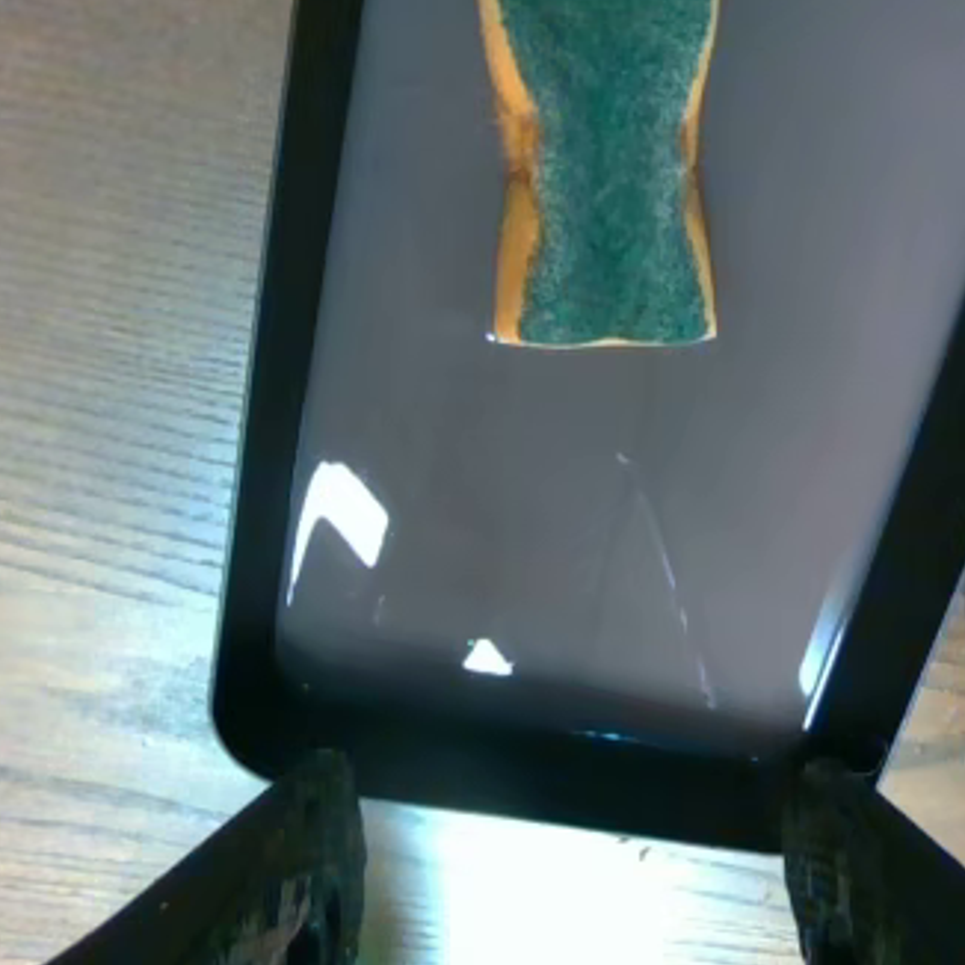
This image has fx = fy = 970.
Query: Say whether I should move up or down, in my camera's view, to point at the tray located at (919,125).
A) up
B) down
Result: A
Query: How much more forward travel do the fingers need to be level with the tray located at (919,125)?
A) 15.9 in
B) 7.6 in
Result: B
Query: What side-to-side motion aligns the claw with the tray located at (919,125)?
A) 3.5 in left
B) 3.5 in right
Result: B
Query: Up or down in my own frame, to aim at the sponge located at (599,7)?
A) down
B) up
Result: B
